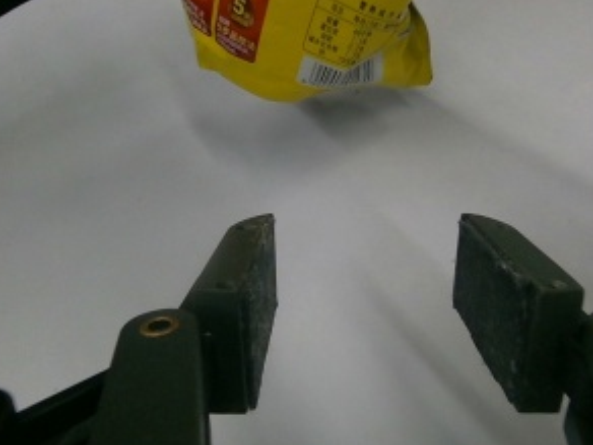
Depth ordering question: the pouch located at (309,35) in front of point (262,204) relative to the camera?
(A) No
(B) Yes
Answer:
(B) Yes
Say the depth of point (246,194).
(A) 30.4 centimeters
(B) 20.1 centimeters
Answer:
(B) 20.1 centimeters
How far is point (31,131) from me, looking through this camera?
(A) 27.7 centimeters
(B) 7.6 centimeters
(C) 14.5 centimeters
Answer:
(A) 27.7 centimeters
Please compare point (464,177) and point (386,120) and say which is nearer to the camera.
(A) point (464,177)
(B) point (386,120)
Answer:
(A) point (464,177)
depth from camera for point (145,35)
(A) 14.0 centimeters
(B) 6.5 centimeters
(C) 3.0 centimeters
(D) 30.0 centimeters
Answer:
(D) 30.0 centimeters
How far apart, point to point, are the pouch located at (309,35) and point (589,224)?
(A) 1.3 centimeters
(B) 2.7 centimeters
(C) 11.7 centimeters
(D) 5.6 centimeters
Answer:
(C) 11.7 centimeters
